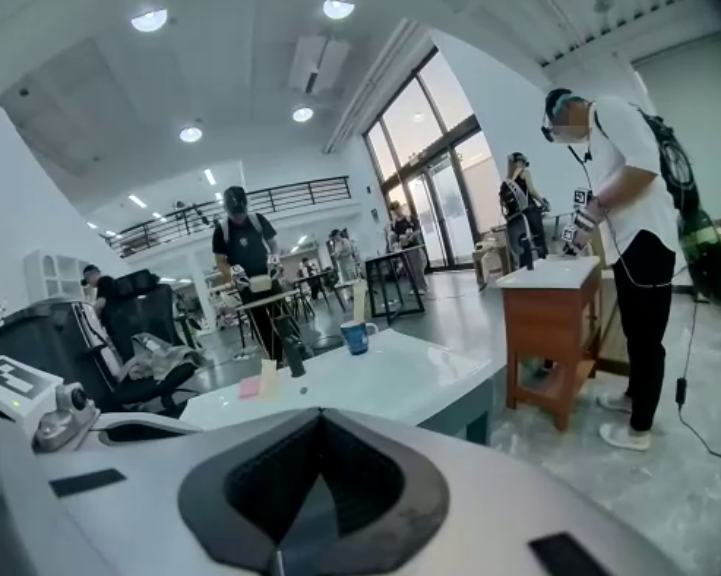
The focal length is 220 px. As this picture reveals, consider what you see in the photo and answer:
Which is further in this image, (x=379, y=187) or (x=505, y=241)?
(x=379, y=187)

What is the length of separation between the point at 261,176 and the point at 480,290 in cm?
624.2

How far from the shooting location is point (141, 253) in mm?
4294

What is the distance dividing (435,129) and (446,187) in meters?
1.25

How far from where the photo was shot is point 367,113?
16.361ft

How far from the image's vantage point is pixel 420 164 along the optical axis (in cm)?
472.6

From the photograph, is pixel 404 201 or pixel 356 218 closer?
pixel 404 201

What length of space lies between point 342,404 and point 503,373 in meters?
1.42

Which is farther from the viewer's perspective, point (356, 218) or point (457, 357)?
point (356, 218)

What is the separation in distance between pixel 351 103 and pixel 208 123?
3747 millimetres

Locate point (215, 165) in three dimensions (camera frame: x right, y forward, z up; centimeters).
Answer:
(-398.1, 508.0, 358.9)

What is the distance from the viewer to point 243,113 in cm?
451.9

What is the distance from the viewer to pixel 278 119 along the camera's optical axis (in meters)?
5.23

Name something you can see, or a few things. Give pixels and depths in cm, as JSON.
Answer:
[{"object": "toothbrush", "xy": [359, 298], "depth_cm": 66.3}, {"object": "worktop", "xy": [417, 374], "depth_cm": 44.5}, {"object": "cup", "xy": [359, 338], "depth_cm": 61.4}]

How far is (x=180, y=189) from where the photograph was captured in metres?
4.85

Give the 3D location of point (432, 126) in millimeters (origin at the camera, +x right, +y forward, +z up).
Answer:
(1592, 4130, 3397)

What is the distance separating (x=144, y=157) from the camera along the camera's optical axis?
3764 mm

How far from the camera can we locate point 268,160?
18.761 feet
